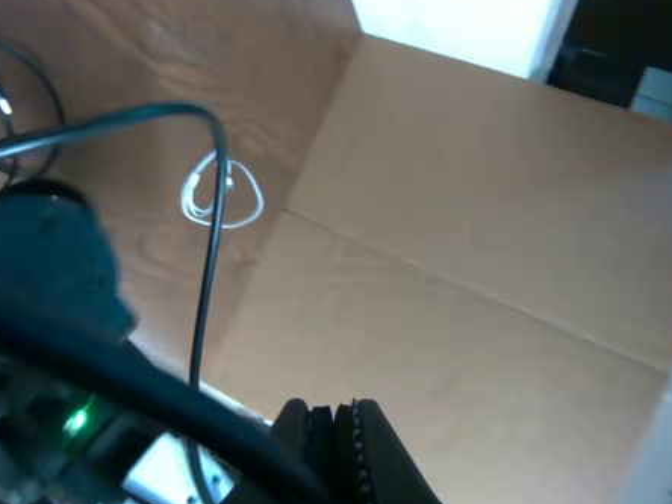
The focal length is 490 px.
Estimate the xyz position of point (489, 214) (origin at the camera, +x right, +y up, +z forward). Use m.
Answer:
(0.288, 0.071, 0.928)

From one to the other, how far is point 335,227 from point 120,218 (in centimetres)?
48.3

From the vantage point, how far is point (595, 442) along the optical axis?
0.850 metres

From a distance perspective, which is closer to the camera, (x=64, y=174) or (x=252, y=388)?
(x=64, y=174)

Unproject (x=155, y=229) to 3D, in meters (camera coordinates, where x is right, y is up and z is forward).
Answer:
(-0.247, 0.031, 0.668)

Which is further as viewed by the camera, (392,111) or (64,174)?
(392,111)

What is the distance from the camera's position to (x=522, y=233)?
91.0 centimetres

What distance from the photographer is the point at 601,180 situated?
34.90 inches

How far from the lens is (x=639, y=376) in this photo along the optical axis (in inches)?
33.14

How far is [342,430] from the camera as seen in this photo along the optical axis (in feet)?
0.262

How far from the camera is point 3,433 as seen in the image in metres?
0.218

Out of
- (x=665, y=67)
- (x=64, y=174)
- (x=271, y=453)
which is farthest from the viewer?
(x=665, y=67)

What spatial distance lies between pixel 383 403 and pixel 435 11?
72.9cm

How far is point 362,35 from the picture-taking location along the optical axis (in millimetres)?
1032

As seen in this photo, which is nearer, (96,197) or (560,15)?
(96,197)

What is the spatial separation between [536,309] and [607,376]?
0.161m

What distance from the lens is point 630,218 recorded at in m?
0.869

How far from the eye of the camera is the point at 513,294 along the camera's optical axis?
905mm

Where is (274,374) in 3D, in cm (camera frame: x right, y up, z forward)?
(-12.6, -25.1, 100.6)

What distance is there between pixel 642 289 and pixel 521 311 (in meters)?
0.204

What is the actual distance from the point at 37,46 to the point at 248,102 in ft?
1.180

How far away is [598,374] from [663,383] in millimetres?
101

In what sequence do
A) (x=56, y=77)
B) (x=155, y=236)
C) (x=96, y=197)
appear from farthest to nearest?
(x=155, y=236)
(x=96, y=197)
(x=56, y=77)
